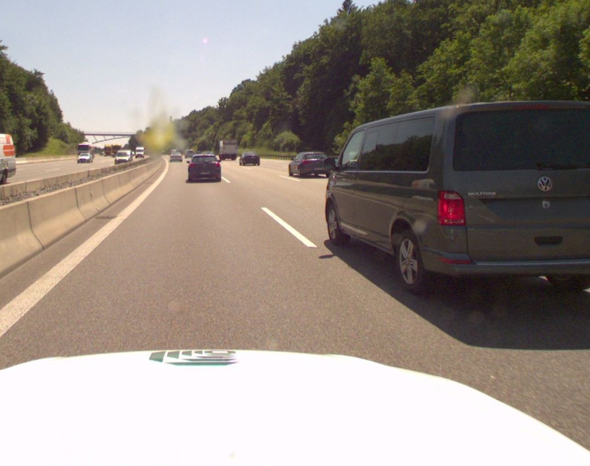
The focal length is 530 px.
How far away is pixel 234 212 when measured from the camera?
44.6 ft

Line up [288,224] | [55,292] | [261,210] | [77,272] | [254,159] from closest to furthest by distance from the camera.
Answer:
[55,292], [77,272], [288,224], [261,210], [254,159]

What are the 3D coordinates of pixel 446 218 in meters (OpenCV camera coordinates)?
(1.28, -0.15, 5.13)

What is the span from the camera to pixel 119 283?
6.10 m

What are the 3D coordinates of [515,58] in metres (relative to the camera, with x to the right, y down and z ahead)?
(15.27, -12.45, 40.42)

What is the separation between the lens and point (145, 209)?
14202 millimetres

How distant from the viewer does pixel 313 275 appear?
6872 mm

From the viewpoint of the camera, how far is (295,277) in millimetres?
6660

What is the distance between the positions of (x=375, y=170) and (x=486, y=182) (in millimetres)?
3085

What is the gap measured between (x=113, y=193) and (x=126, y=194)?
223cm

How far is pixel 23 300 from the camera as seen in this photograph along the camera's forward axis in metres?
5.27

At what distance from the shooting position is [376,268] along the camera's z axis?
7295 mm

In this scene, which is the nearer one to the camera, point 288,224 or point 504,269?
point 504,269

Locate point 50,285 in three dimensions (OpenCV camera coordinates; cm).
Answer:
(-287, 63, 594)

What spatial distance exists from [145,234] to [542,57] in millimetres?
33815

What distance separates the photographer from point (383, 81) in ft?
224

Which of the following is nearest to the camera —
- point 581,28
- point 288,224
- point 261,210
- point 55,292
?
point 55,292

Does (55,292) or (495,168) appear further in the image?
(55,292)

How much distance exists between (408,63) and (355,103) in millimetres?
9781

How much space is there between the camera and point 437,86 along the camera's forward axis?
54.9 metres

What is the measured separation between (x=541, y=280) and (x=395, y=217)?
2.18 m

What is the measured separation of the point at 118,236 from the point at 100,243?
689 mm

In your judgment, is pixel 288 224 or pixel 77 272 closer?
pixel 77 272
